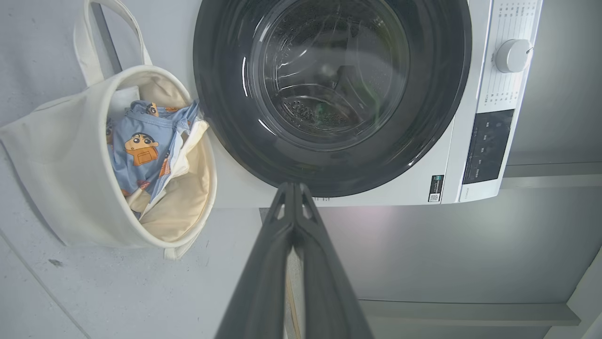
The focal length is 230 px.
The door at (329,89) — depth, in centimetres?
It's roughly 46.5 centimetres from the lens.
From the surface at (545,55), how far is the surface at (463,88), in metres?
It comes to 1.290 metres.
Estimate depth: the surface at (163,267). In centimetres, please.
It's roughly 63.9 centimetres from the lens.
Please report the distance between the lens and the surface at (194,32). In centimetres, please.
I'd estimate 39.9 centimetres.
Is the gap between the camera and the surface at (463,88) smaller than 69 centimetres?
yes
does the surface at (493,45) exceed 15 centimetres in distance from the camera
yes
